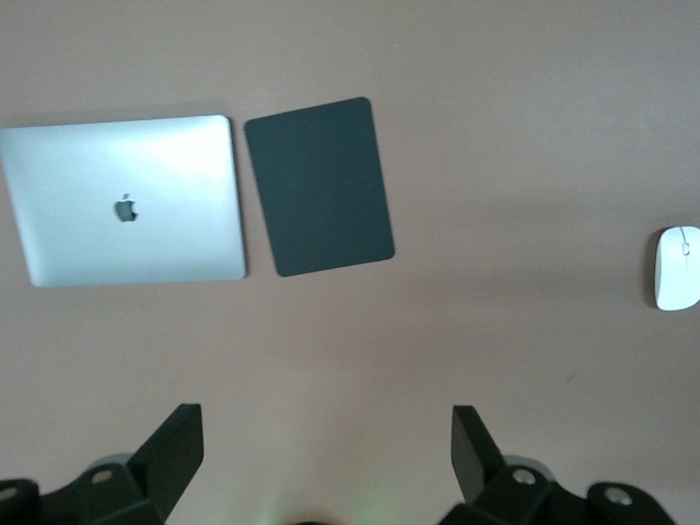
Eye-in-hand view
As for point column 562, row 205 and point column 67, row 436, the farther away is point column 67, row 436.
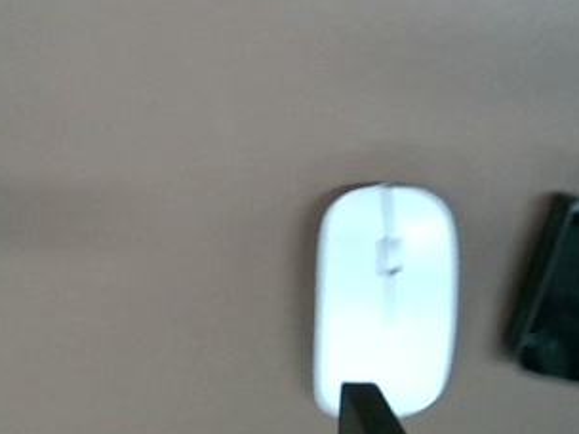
As for point column 517, row 374 and point column 368, row 80, the farther away is point column 517, row 374.
